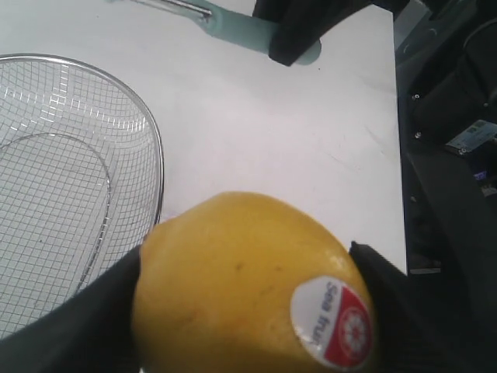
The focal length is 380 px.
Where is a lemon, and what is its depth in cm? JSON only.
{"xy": [242, 271], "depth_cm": 8.0}
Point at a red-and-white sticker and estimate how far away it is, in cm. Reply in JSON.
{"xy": [330, 316], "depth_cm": 7.9}
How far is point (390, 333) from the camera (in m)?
0.087
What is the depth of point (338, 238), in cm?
41.9
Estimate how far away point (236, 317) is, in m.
0.076
